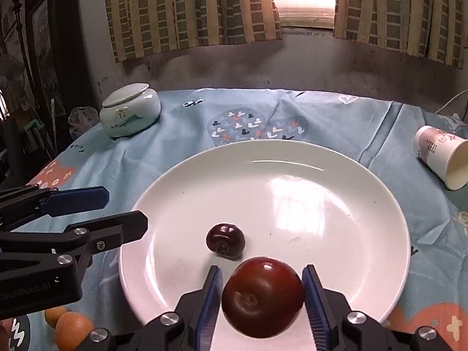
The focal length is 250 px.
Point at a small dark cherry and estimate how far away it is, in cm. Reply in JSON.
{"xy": [226, 240], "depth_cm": 19.5}
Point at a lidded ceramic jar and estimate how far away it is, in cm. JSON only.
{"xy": [129, 116], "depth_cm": 39.8}
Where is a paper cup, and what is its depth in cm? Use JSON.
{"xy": [446, 157], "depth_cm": 23.0}
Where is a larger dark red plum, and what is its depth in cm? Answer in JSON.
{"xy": [263, 303], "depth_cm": 9.5}
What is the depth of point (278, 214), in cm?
24.4
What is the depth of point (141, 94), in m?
0.408
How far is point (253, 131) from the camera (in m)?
0.374
